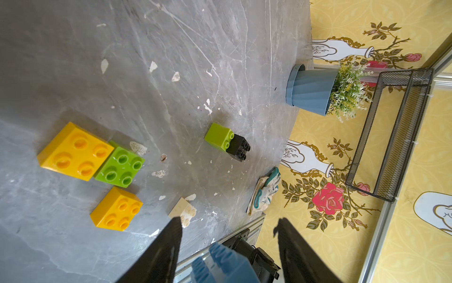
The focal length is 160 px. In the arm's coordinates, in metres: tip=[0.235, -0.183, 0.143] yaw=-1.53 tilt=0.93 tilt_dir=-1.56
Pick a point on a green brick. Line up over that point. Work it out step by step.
Green brick: pixel (121, 166)
Spot straight below the gripper: (133, 156)
Gap right in the picture ~ -0.012 m
Gap up in the picture ~ -0.004 m
Picture right, in the arm's axes = (cos(yaw), sin(yaw)) = (cos(-1.53), sin(-1.53)) = (0.041, -0.999)
Picture up, in the arm's axes = (-sin(yaw), cos(yaw)) = (0.999, 0.041)
Move = gap right * picture right + gap up * picture up = -0.012 * (0.041, -0.999) + (-0.004) * (0.999, 0.041) = (-0.004, 0.012) m
Goal = tip + move = (0.235, -0.183) + (-0.004, 0.012) = (0.231, -0.171) m
Distance to move = sqrt((-0.004)**2 + 0.012**2) = 0.013 m
Already lined up (within 0.02 m)? 0.013 < 0.02, so yes
